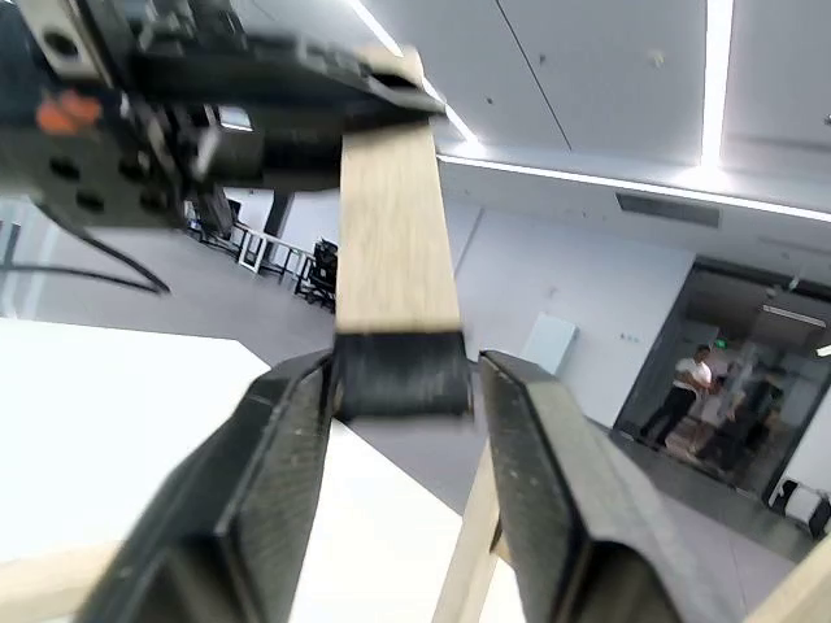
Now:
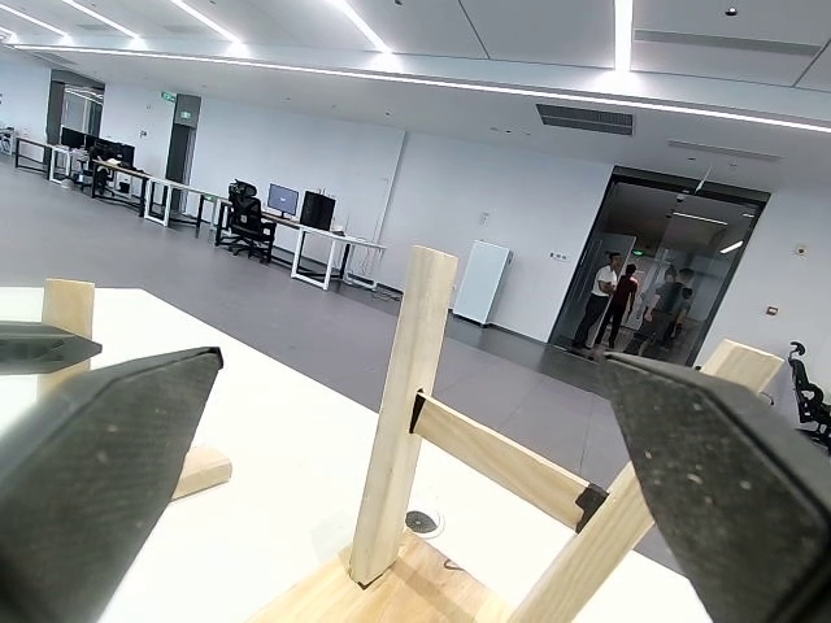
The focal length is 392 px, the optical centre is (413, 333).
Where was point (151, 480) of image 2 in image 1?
on the gripper
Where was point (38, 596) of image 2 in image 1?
on the gripper
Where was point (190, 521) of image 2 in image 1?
hidden
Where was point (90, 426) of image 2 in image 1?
on the gripper
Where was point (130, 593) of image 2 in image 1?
out of view
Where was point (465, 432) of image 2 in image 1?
hidden
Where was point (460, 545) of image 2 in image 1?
out of view
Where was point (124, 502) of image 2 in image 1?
on the gripper
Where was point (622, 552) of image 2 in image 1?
out of view
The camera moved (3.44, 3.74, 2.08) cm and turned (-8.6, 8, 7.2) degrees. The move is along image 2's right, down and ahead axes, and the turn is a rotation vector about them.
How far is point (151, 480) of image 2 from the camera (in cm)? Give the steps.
Same point in image 1: it moves with the camera, so can't triangulate
Estimated depth ~ 6.8 cm
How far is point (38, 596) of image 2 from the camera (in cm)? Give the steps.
Same point in image 1: it moves with the camera, so can't triangulate
Estimated depth ~ 4.8 cm
